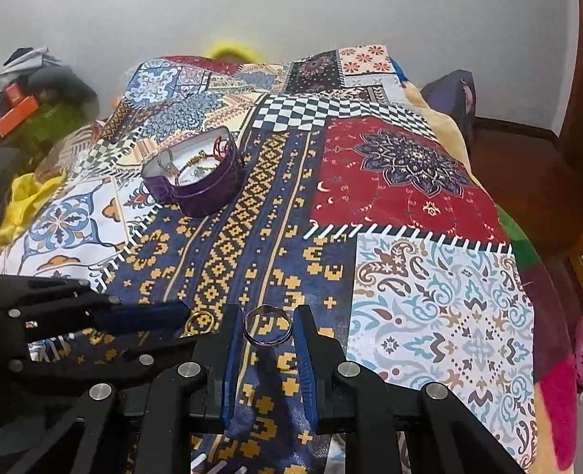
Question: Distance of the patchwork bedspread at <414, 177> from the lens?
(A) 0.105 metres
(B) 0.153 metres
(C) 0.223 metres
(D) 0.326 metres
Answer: (C)

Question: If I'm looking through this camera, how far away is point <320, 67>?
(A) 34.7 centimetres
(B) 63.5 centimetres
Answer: (B)

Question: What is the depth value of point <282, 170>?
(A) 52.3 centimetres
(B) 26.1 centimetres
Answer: (B)

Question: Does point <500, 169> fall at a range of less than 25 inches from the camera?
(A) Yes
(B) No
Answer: (B)

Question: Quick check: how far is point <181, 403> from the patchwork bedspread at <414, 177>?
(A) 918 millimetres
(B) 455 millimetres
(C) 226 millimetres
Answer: (C)

